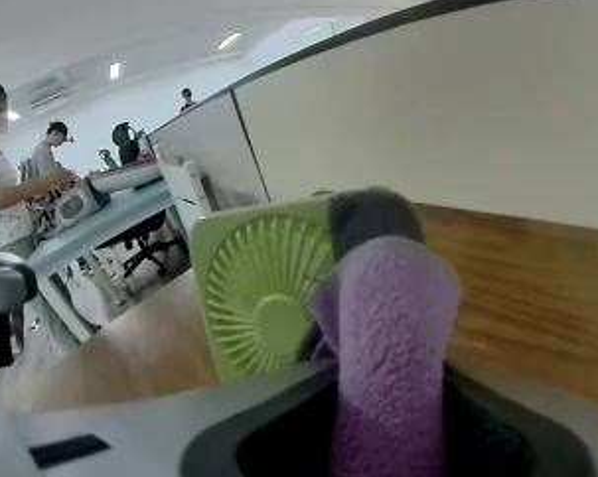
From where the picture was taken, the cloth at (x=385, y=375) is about 0.08 m away.
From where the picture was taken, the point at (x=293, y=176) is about 0.70 m away.
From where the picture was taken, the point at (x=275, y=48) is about 4.48 m away.
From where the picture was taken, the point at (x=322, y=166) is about 0.59 m away.
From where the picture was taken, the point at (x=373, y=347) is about 0.08 m away.
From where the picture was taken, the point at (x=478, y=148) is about 0.30 m away.
